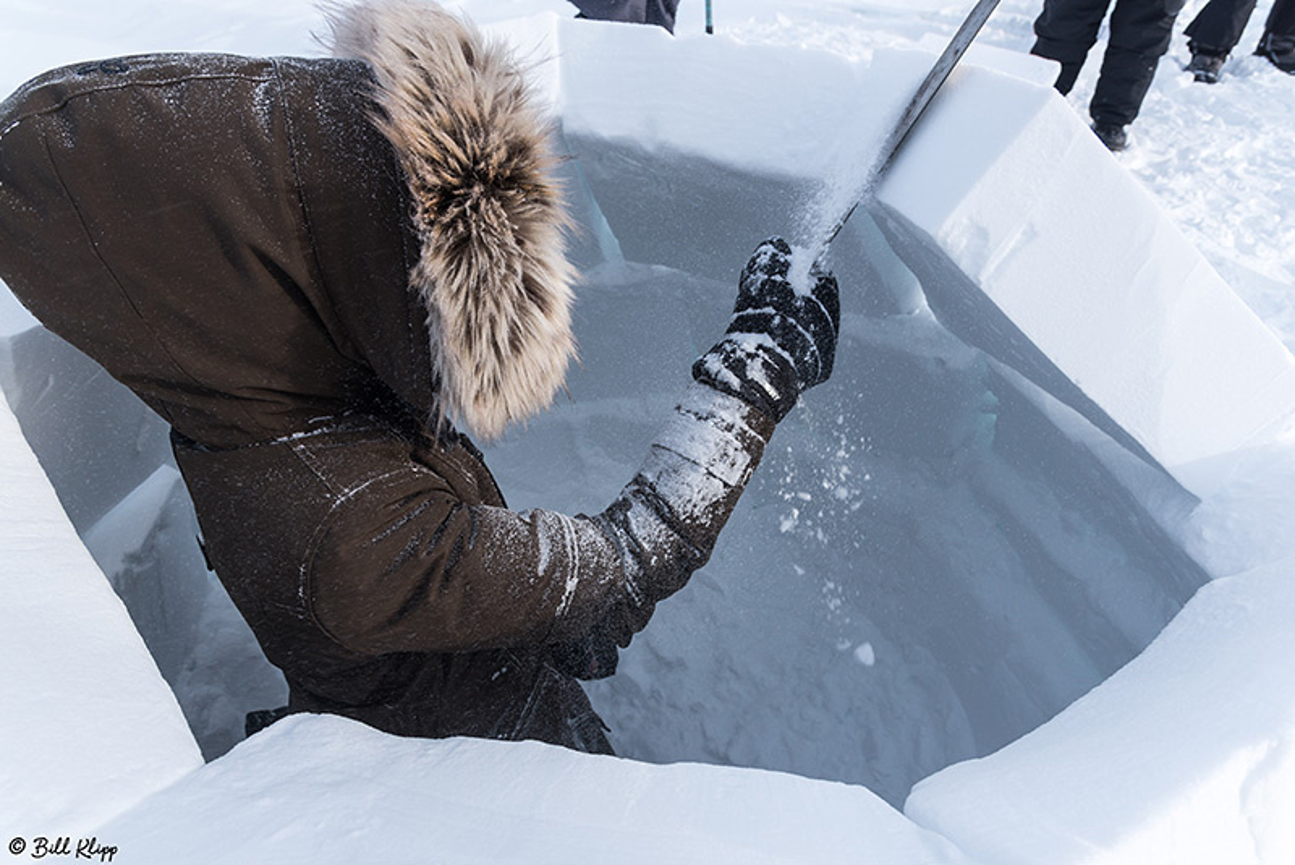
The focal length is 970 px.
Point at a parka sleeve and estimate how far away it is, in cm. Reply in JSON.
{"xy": [531, 553], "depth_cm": 90.3}
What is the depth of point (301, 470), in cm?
83.6
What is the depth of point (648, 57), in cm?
144.1
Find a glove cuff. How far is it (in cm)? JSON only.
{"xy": [751, 373], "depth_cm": 105.9}
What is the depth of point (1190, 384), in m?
1.060
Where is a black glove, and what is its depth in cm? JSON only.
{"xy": [776, 334], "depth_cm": 111.3}
